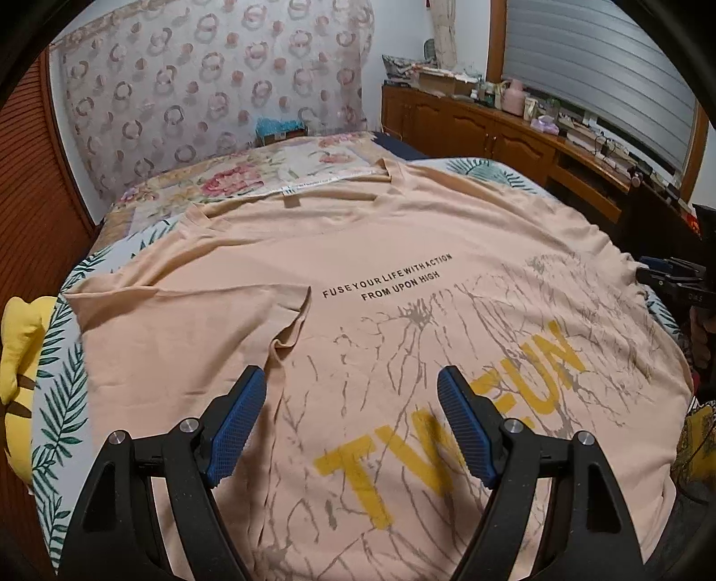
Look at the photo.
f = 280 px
how far the spot at pixel column 436, row 138 from the peach T-shirt at pixel column 381, row 267
Report lengths in centimeters.

174.9

Depth comparison between the spot at pixel column 480, row 359 and the spot at pixel column 436, row 138: which is farther?

spot at pixel column 436, row 138

From the camera, how far is the peach T-shirt at pixel column 381, row 267? Report lengths in centimeters.

20.2

Let me know the depth of the spot at pixel column 159, row 381. Report lengths in centimeters.

13.6

The spot at pixel column 416, row 103: more than 400 cm from the lens or not?

nope

Depth reading at the spot at pixel column 552, row 133? Report lengths in centimeters.

94.4

Measure the straight-line distance from the spot at pixel column 159, row 381 to the spot at pixel column 480, row 359. Report lengths in centimeters.

19.7

